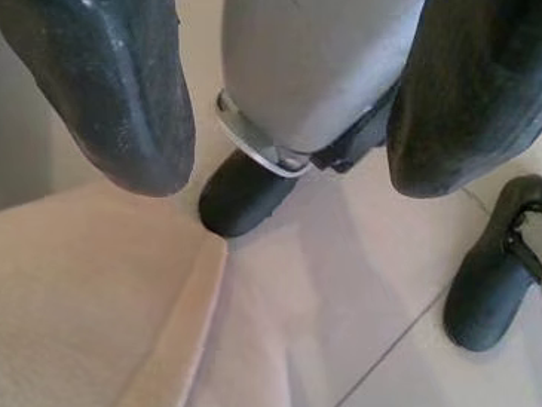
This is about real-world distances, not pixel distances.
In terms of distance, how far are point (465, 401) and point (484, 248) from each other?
0.546ft

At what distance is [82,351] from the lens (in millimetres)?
197

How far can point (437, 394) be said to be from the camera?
2.084ft

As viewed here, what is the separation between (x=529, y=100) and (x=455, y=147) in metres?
0.017

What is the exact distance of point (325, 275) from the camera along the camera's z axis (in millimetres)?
650

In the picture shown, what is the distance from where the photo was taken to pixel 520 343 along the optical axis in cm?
64.6

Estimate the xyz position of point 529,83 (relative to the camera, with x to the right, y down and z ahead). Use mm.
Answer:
(28, -13, 67)

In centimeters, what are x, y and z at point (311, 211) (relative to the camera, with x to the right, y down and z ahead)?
(4.3, 0.9, 65.7)

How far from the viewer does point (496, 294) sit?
24.43 inches

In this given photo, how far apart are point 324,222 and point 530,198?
8.31 inches

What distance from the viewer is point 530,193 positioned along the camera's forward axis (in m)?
0.620

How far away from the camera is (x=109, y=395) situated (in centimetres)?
18.8

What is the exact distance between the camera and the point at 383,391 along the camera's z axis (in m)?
0.633

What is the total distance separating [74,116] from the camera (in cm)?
7.2

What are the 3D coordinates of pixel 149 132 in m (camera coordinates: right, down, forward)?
(-0.016, -0.009, 0.076)

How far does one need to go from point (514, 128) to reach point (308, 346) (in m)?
0.586

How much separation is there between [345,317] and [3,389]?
1.668 feet

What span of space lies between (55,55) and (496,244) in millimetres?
611
